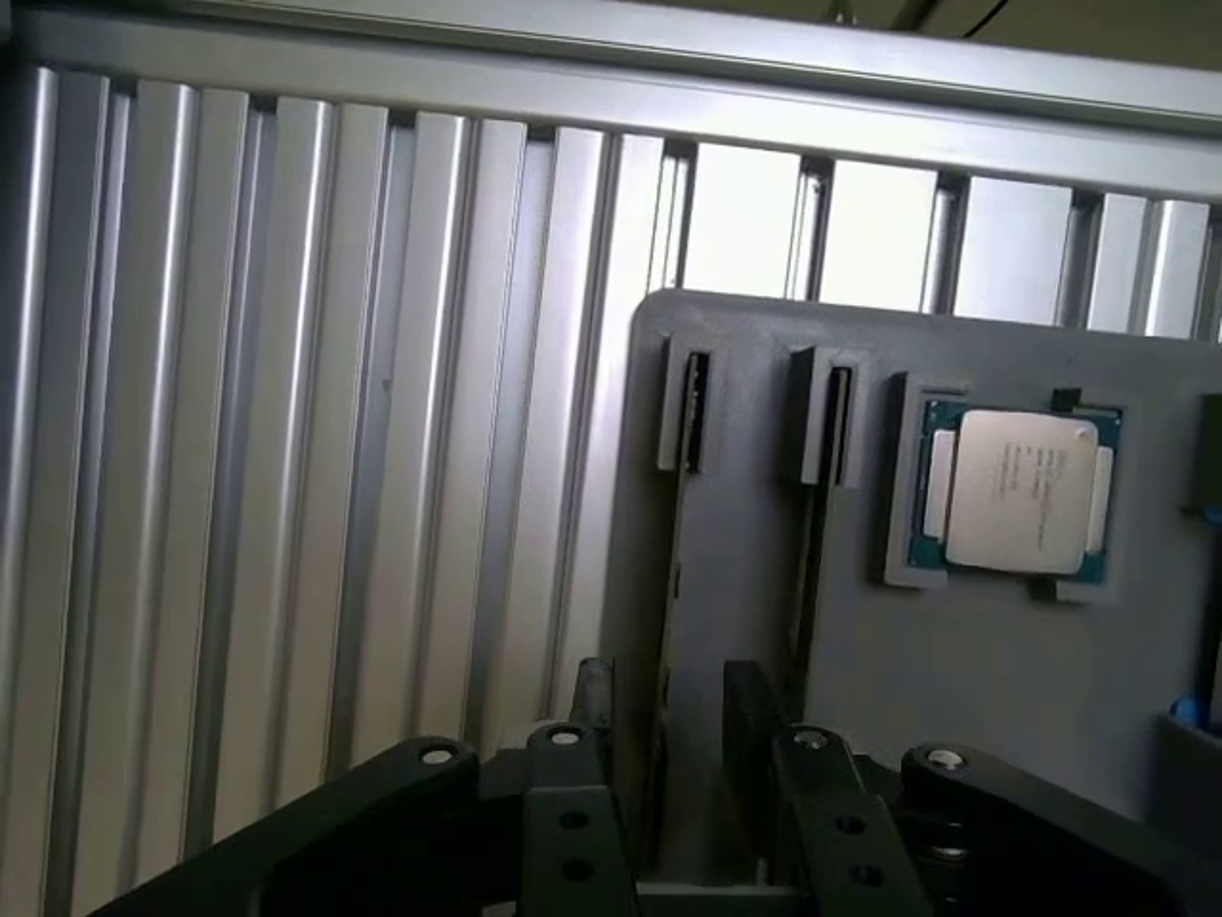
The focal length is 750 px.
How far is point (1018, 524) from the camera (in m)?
0.198
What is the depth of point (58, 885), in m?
0.224
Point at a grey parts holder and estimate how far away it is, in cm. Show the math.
Pixel: (766, 482)
Edge pixels: (610, 577), (1201, 634)
Apparent size = sqrt((1201 - 610)**2 + (634 - 577)**2) = 594 px
True size ~ 17.0 cm
Distance from the camera = focal length * true size / apparent size = 750 * 17.0 / 594 = 21.5 cm
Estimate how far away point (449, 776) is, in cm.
9.6
